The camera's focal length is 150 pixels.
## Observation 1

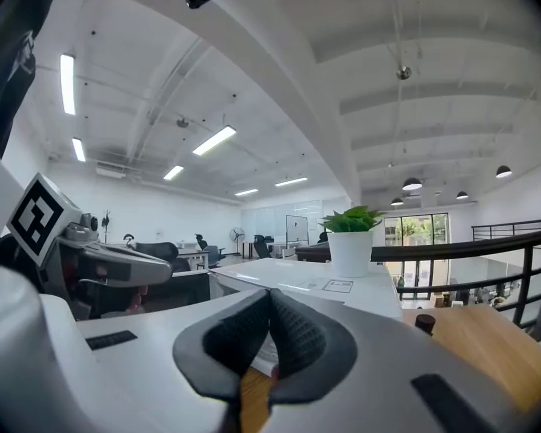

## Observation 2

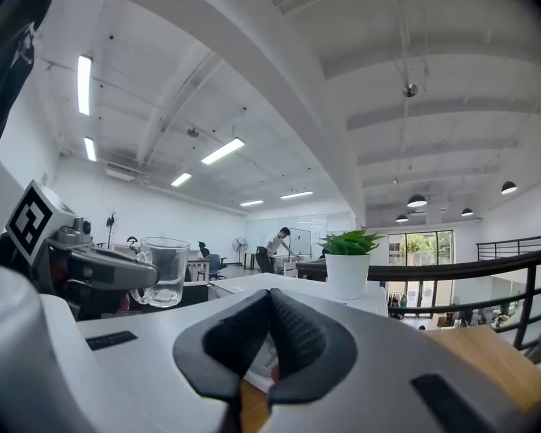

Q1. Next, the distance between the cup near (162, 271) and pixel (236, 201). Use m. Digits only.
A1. 6.64

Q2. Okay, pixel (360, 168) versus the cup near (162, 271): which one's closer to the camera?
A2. cup near (162, 271)

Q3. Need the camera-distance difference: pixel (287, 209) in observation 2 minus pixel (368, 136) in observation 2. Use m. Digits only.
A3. 3.19

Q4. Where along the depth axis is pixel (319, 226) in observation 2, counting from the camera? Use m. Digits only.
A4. 5.70

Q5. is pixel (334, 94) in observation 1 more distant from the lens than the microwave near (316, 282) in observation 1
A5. yes

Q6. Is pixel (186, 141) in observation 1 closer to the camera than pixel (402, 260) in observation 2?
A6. yes

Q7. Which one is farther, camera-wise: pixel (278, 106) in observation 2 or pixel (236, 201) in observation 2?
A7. pixel (236, 201) in observation 2

